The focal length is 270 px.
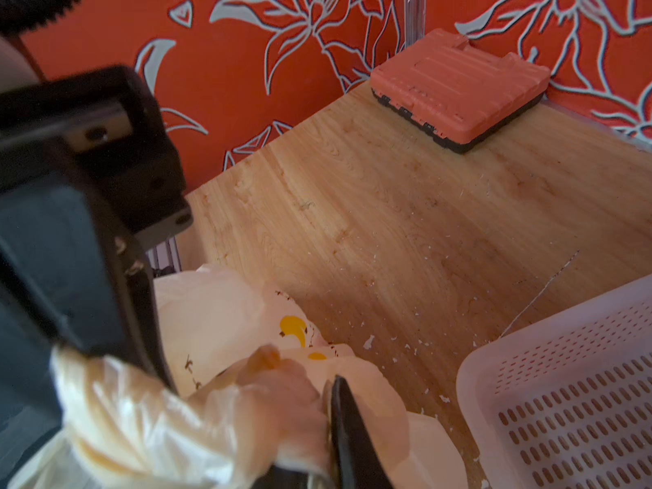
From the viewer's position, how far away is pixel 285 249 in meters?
0.480

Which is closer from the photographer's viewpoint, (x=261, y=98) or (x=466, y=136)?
(x=466, y=136)

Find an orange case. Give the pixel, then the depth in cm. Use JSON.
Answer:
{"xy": [459, 88], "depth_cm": 48.5}

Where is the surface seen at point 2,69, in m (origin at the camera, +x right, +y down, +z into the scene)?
(-0.083, -0.042, 0.067)

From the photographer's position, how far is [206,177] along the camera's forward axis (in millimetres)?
692

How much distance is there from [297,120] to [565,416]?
709 mm

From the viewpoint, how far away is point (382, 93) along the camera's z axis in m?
0.572

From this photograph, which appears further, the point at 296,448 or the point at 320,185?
the point at 320,185

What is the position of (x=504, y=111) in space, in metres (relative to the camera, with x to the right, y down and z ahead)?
(0.295, -0.206, 0.453)

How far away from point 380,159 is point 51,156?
0.510 metres

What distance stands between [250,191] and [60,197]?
528 mm

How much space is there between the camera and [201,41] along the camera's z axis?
20.04 inches

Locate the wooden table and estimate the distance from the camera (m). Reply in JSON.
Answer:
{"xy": [404, 221], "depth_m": 0.448}

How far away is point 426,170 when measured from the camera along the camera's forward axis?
19.13 inches

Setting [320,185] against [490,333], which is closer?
[490,333]

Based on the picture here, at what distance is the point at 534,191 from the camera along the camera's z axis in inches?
16.36

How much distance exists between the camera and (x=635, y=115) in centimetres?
42.3

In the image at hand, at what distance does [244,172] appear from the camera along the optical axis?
0.613 m

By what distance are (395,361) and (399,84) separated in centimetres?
46.9
